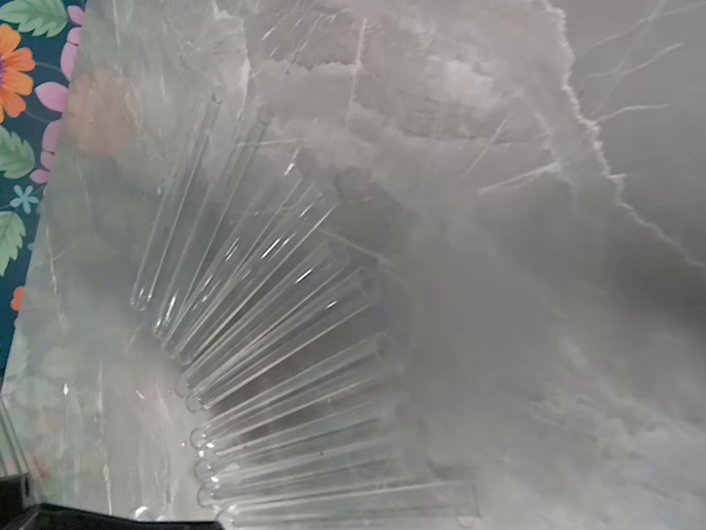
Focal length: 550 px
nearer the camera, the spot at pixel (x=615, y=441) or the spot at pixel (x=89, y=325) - The spot at pixel (x=615, y=441)
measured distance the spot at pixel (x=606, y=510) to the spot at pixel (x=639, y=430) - 24 mm
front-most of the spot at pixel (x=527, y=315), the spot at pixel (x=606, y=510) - The spot at pixel (x=606, y=510)
